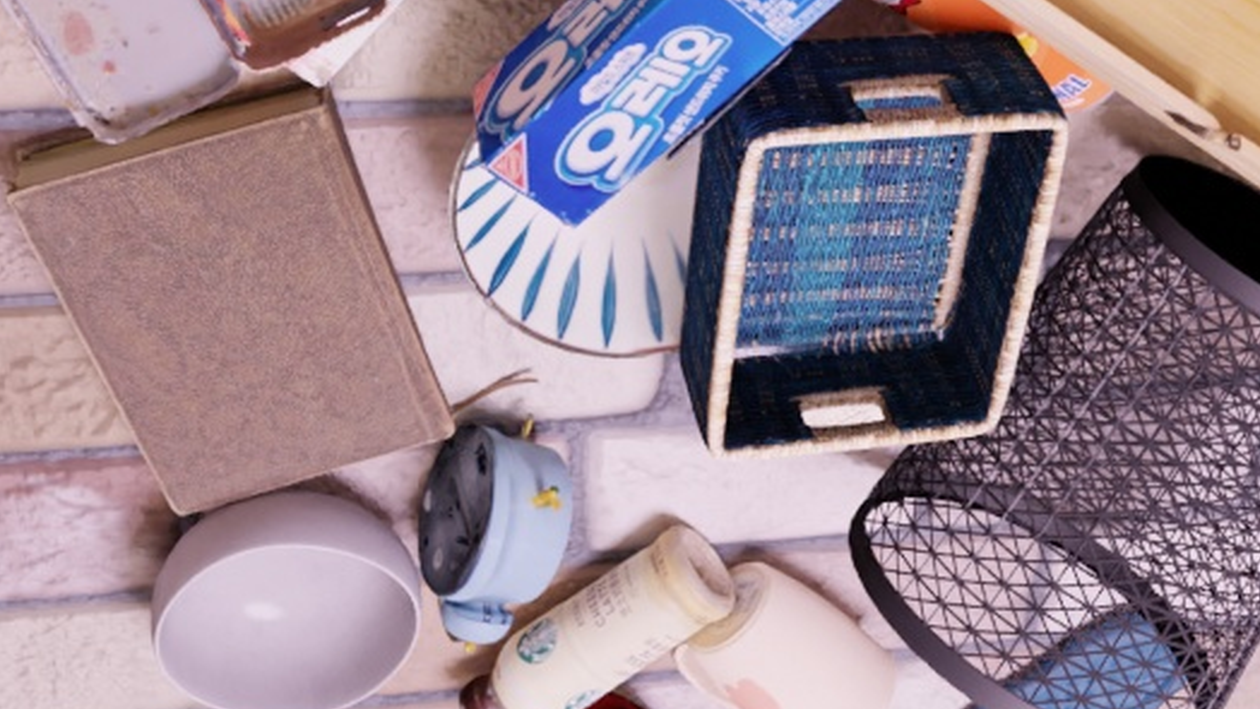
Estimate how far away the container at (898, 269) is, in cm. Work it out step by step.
Endpoints: (874, 36), (874, 447)
True size: about 18.3 cm
Apparent size = 447 - 36 = 411 px
Focal length: about 2210 px
Depth = focal length * true size / apparent size = 2210 * 18.3 / 411 = 98.4 cm
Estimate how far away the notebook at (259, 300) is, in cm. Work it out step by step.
Endpoints: (162, 125), (303, 482)
True size: about 18.1 cm
Apparent size = sqrt((303 - 162)^2 + (482 - 125)^2) = 384 px
Depth = focal length * true size / apparent size = 2210 * 18.1 / 384 = 104.2 cm
